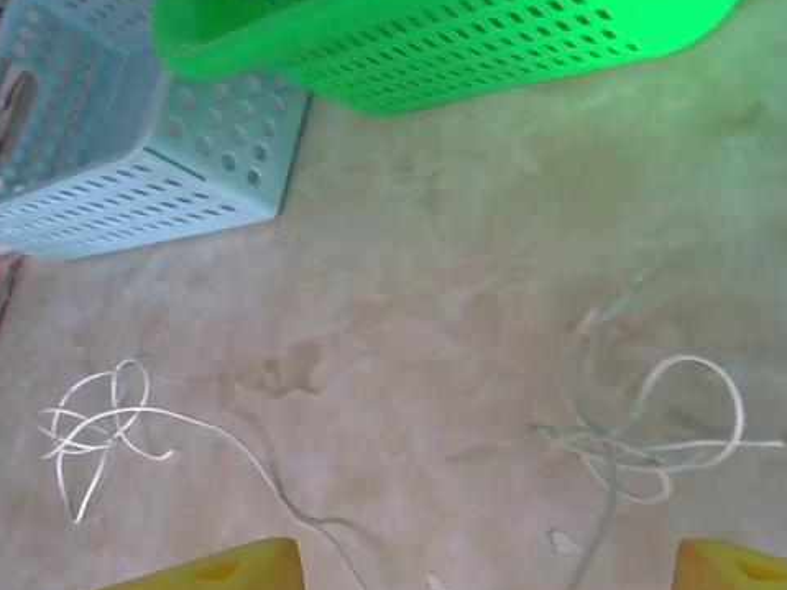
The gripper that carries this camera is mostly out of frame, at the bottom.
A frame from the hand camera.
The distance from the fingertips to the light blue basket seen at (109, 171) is 29.7 centimeters.
